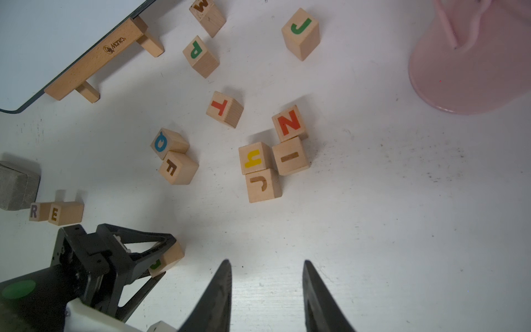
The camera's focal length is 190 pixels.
[request] How wide does the hand have to open to take the light-wood letter block at (290, 153) (centimetres)?
[reply] 3.1 cm.
[request] depth from camera for the pink cup
Measure in centimetres.
[reply] 16.8 cm.
